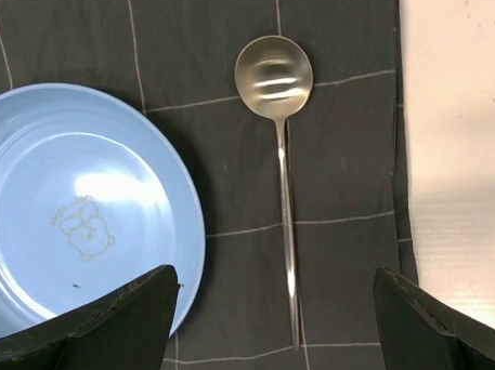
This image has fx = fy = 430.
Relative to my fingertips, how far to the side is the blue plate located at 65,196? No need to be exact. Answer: left 16 cm
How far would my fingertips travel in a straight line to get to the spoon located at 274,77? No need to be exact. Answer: 16 cm
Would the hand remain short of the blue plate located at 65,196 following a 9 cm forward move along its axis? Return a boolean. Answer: true
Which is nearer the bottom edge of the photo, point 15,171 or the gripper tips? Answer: the gripper tips
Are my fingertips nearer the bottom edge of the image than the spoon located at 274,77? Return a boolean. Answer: true
